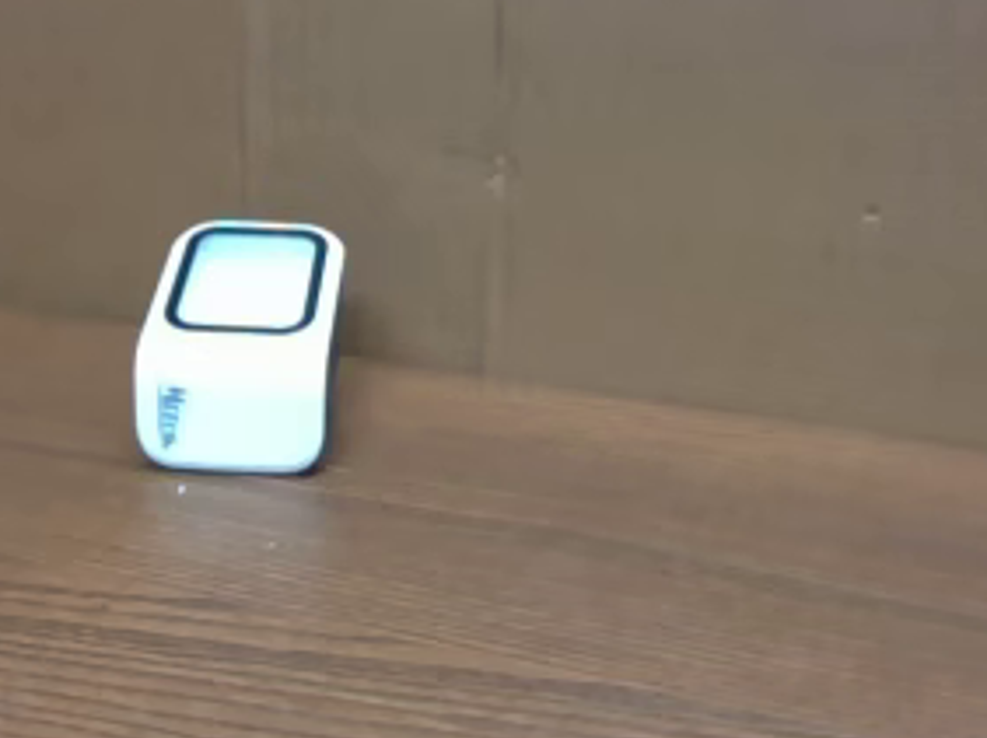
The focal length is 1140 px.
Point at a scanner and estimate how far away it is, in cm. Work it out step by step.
Pixel: (243, 348)
Edges: (139, 340), (338, 354)
Size in the image = √((338 − 139)² + (354 − 340)²) = 199 px
Actual size ≈ 9.3 cm
Depth = focal length × actual size / size in the image = 1140 × 9.3 / 199 = 53.3 cm
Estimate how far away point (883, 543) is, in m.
0.502
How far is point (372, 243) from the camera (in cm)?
65.0
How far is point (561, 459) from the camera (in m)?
0.567
